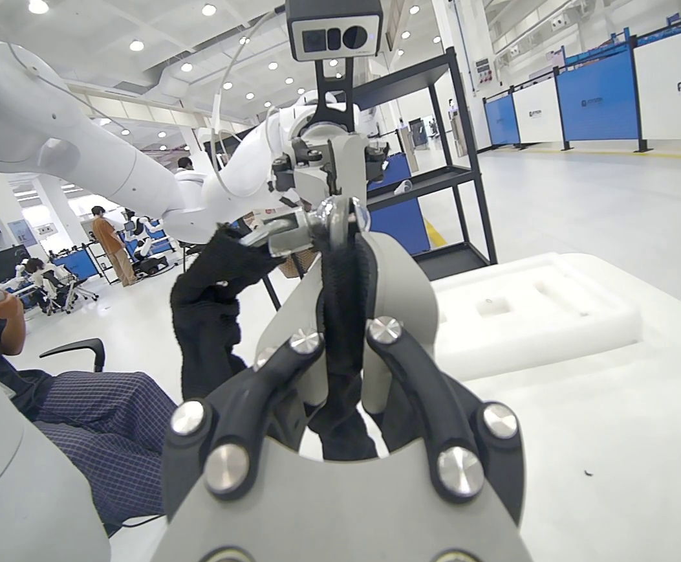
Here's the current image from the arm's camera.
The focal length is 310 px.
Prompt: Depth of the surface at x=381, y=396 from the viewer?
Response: 9.2 cm

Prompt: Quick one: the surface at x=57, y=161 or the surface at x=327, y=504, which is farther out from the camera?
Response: the surface at x=57, y=161

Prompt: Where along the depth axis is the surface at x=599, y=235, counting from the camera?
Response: 174.0 cm

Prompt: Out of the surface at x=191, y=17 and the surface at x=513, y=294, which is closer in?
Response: the surface at x=513, y=294

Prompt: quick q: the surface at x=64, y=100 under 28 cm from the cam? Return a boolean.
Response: false

